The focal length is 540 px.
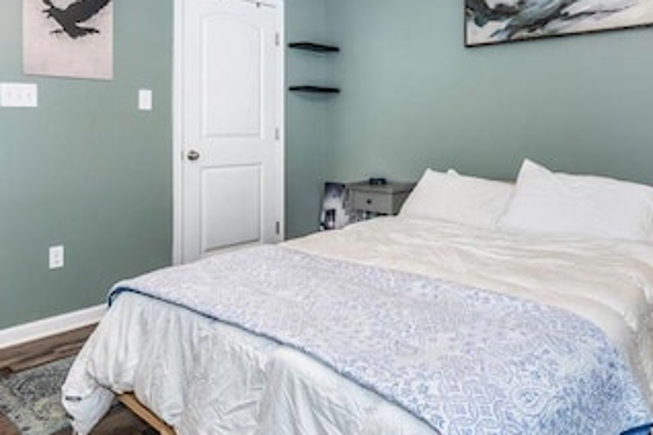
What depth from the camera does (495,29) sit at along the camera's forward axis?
333 centimetres

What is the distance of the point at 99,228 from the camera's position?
3368 mm

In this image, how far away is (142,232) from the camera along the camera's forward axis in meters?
3.56

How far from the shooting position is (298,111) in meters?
4.39

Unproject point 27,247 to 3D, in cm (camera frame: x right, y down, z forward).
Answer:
(-164, 14, 308)

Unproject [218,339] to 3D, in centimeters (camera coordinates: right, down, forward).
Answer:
(-32, 35, 169)

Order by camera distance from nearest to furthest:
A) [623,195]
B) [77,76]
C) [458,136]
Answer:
1. [623,195]
2. [77,76]
3. [458,136]

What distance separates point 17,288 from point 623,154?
135 inches

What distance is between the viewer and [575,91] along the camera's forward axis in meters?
3.07

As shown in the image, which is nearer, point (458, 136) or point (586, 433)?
point (586, 433)

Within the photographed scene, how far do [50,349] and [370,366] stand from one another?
2.31 meters

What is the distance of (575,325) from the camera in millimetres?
1546

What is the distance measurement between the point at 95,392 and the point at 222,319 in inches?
30.8

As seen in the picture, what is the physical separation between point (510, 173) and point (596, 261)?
132 cm

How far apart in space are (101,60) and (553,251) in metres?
2.71

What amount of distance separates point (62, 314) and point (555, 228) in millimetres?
2784

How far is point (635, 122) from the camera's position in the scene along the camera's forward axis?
2880 mm

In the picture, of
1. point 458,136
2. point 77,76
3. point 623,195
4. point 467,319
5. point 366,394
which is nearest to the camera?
point 366,394

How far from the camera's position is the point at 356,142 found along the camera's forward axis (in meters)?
4.37

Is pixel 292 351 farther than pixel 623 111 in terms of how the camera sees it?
No

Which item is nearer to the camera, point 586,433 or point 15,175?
point 586,433

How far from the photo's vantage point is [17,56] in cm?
288

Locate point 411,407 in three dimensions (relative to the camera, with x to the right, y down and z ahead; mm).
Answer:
(185, 395, 1204)
